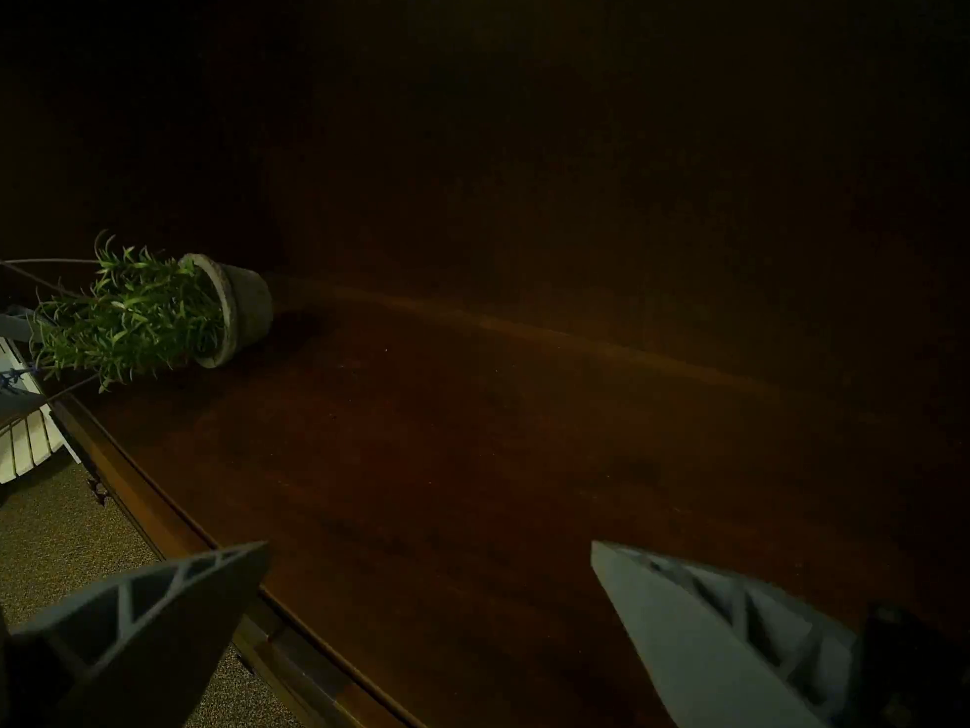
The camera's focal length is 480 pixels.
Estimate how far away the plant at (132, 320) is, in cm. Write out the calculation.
True span: about 14.3 cm
Endpoints: (46, 300), (220, 342)
Span in the image = sqrt((220 - 46)^2 + (342 - 300)^2) = 179 px
Depth = focal length * true span / span in the image = 480 * 14.3 / 179 = 38.3 cm
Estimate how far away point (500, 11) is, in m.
0.270
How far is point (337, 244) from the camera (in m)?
0.497
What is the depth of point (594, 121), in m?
0.277
